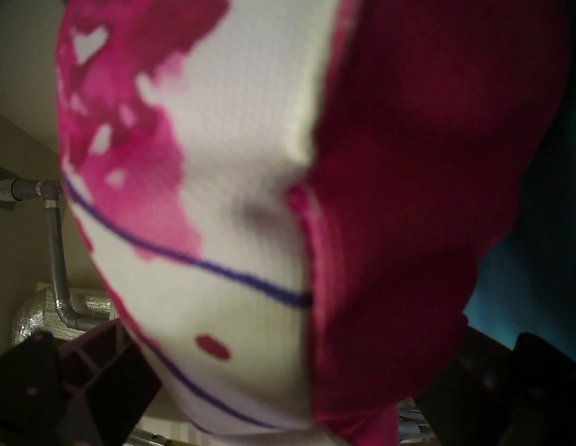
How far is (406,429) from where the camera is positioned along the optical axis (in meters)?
0.914

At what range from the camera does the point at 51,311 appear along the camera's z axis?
1.457 meters

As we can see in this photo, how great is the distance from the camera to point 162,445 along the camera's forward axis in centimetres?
94.4

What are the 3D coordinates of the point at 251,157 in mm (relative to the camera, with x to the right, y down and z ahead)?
(-5, -9, 37)

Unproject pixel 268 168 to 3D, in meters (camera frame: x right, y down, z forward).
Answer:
(-0.003, -0.008, 0.037)

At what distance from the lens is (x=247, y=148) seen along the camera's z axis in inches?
1.43

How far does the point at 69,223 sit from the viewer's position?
2.050 metres

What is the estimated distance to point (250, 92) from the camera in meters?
0.034

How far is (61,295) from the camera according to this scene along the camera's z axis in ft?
4.423

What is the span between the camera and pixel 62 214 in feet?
6.686

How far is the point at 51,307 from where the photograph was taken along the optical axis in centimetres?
146.4
